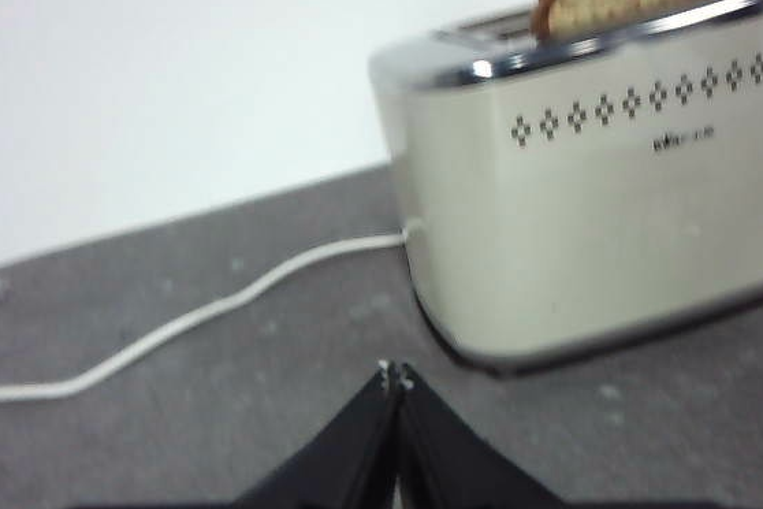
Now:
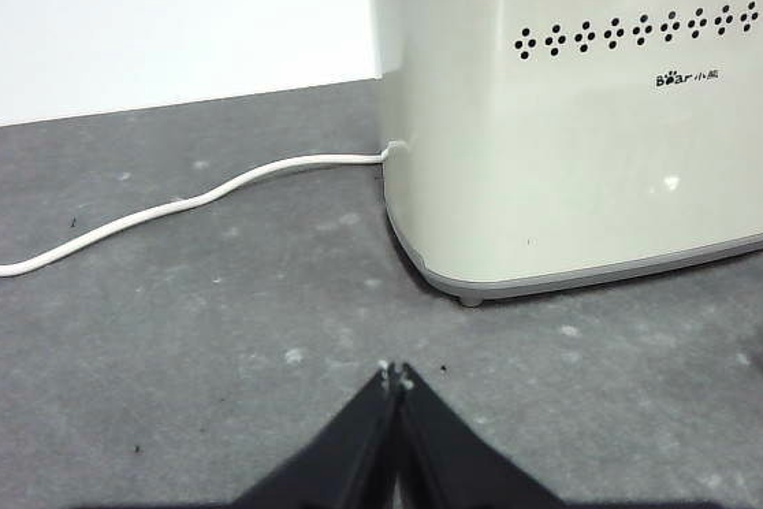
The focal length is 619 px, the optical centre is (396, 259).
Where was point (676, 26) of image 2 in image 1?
[663, 94]
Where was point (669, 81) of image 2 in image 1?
[666, 144]
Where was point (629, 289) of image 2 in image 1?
[664, 342]
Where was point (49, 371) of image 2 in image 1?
[110, 485]
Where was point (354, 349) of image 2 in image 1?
hidden
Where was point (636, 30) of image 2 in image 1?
[625, 104]
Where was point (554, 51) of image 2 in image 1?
[549, 133]
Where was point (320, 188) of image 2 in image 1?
[350, 274]
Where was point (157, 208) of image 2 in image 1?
[199, 310]
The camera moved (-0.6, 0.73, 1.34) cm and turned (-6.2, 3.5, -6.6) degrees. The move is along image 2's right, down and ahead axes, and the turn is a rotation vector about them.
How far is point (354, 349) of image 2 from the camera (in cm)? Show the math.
Same point in image 1: hidden, so can't triangulate
Depth by eye ≈ 32.5 cm
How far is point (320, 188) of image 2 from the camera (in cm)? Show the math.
Same point in image 1: (350, 274)
Lens distortion: small
Corrected for the turn = (350, 274) rotated by (6.2, -3.5, 6.6) degrees = (314, 199)
Shift in y = 199 − 188 = 11 px
Pixels from centre = 199 − 259 = -60 px
Depth = (focal length × move down − pixels from centre × move ahead) / shift = (619 × 0.73 − (-60) × 1.34) / 11 = (451.87 − (-80.4)) / 11 = 532.27 / 11 = 48.4 cm
